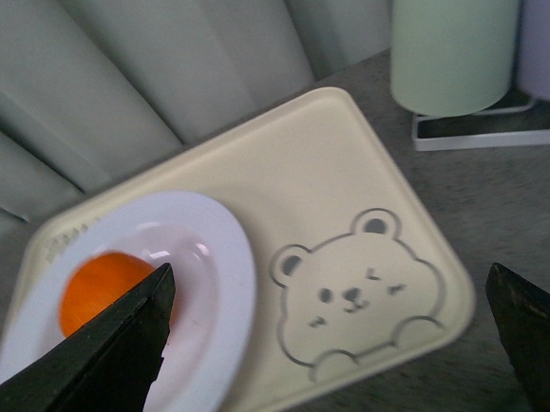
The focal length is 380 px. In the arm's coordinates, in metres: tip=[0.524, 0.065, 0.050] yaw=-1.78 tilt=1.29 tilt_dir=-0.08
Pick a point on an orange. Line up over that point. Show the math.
Orange: pixel (112, 273)
Spot straight below the gripper: (418, 407)
Gap right in the picture ≈ -0.188 m
Gap up in the picture ≈ 0.087 m
Picture right, in the arm's axes = (cos(yaw), sin(yaw)) = (cos(-1.78), sin(-1.78)) = (-0.208, -0.978)
Picture up, in the arm's axes = (-sin(yaw), cos(yaw)) = (0.978, -0.208)
Move = gap right × picture right + gap up × picture up = -0.188 × (-0.208, -0.978) + 0.087 × (0.978, -0.208) = (0.124, 0.166) m
Target = tip + move = (0.524, 0.065) + (0.124, 0.166) = (0.648, 0.231) m
Length of the move = √(0.124² + 0.166²) = 0.207 m
Lined up already (within 0.02 m)? 0.207 ≥ 0.02, so no
